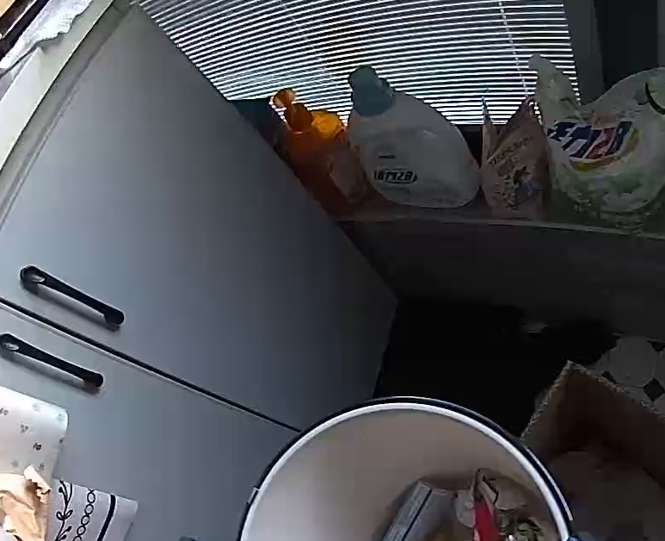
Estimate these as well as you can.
How far is the orange bottle at pixel (x=318, y=143) from me, looking through this camera? In cm, please. Answer in a sentence.
The orange bottle at pixel (x=318, y=143) is at a depth of 75.3 cm.
Would point (x=324, y=94) be more than 100 cm from the camera in this shot?
No.
Is it the printed refill bag at pixel (x=611, y=143) or the bin at pixel (x=297, y=539) that's farther from the camera? Answer in a sentence.
Out of the printed refill bag at pixel (x=611, y=143) and the bin at pixel (x=297, y=539), the one further from the camera is the printed refill bag.
what's the real distance the small box at pixel (x=409, y=526) to the grey cabinet at pixel (x=176, y=220)
In cm, please. Answer in a sentence.
The straight-line distance between the small box at pixel (x=409, y=526) and the grey cabinet at pixel (x=176, y=220) is 40.4 cm.
What's the camera depth reading for the low ledge at pixel (x=598, y=238)? In cm, please. Answer in a sentence.
The distance between the lens and the low ledge at pixel (x=598, y=238) is 67.4 cm.
